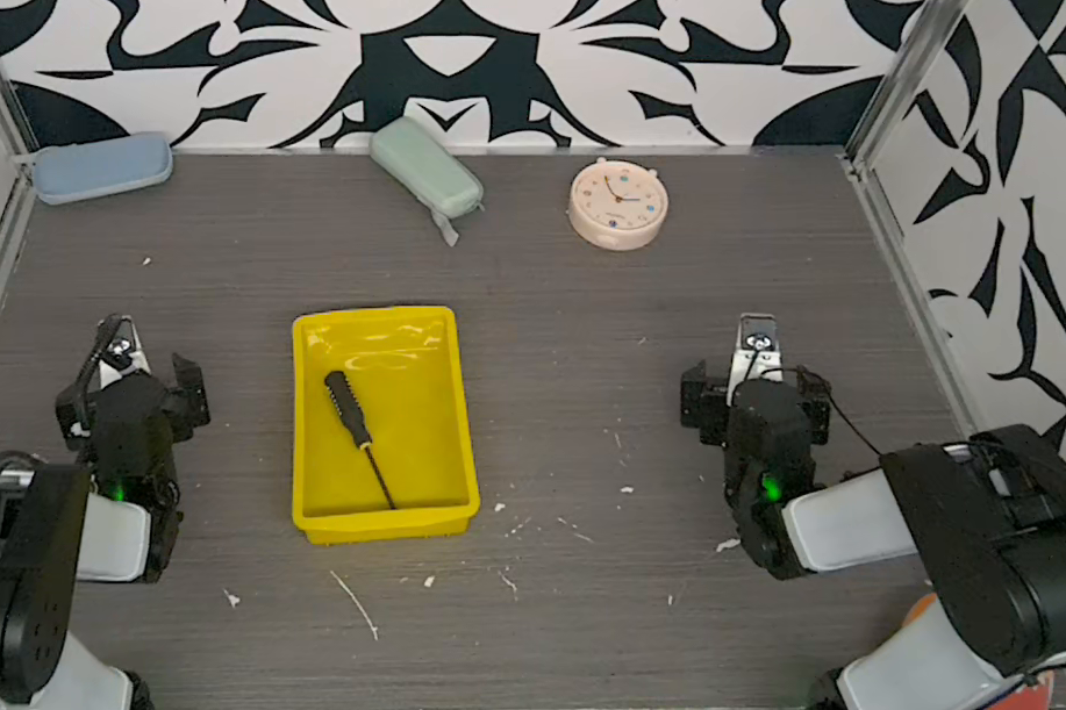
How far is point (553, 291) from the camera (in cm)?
110.3
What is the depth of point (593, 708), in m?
0.79
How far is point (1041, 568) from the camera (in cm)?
47.0
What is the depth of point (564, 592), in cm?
86.0
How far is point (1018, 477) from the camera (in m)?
0.55
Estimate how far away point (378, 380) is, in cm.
101.6
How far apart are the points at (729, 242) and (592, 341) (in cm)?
25.5
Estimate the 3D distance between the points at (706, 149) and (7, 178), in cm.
101.1
